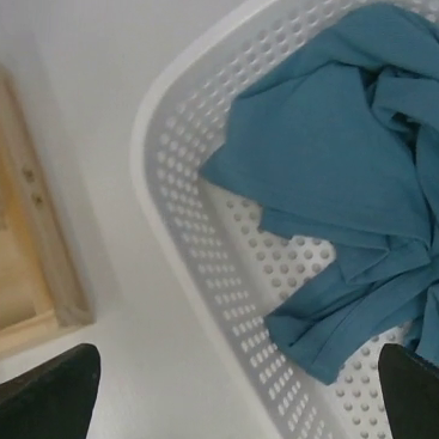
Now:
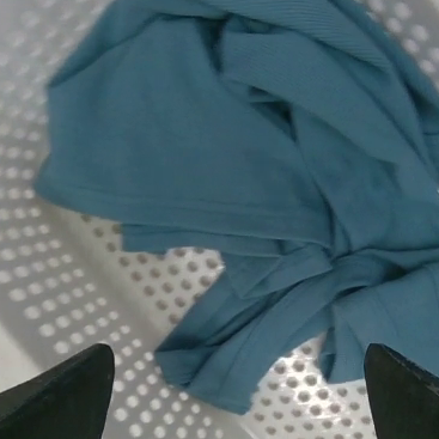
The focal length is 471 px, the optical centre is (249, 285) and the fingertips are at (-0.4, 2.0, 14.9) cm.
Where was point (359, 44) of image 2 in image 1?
out of view
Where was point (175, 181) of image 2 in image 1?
[313, 181]
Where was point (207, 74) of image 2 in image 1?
[360, 105]
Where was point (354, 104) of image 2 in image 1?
out of view
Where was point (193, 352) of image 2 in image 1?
[299, 321]
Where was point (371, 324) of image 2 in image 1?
out of view
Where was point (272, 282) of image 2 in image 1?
[375, 273]
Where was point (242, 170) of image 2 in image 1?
[368, 181]
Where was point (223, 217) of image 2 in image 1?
[346, 213]
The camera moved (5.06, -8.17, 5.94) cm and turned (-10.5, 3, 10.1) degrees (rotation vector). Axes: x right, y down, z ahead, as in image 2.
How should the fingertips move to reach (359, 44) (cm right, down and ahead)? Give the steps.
Match in image 1: out of view, so can't triangulate
Depth by eye ≈ 19.4 cm
Right of the camera = (x − centre x) × depth / focal length = (359 − 249) × 19.4 / 471 = 4.5 cm
Down from the camera = (y − centre y) × depth / focal length = (44 − 285) × 19.4 / 471 = -9.9 cm
From the fingertips = (right, down, depth) − fingertips = (4.5, -9.9, 19.4) − (-0.4, 2.0, 14.9) = (4.9, -11.9, 4.5) cm
Would closing now pinch that exact spot? no
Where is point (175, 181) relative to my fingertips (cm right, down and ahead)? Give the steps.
Match in image 1: (313, 181)
Lens distortion: small
Corrected for the turn = (313, 181) rotated by (10.5, -3, -10.1) degrees = (263, 78)
Shift in y = 78 − 181 = -103 px
Pixels from centre = 78 − 285 = -207 px
Depth = (focal length × move down − pixels from centre × move ahead) / shift = (471 × (-8.17) − (-207) × 5.94) / (-103) = (-3848.07 − (-1229.58)) / (-103) = -2618.49 / (-103) = 25.4 cm
Right of the camera = (x − centre x) × depth / focal length = (175 − 249) × 25.4 / 471 = -4.0 cm
Down from the camera = (y − centre y) × depth / focal length = (181 − 285) × 25.4 / 471 = -5.6 cm
From the fingertips = (right, down, depth) − fingertips = (-4.0, -5.6, 25.4) − (-0.4, 2.0, 14.9) = (-3.6, -7.6, 10.5) cm
Would closing now pinch that exact spot? no
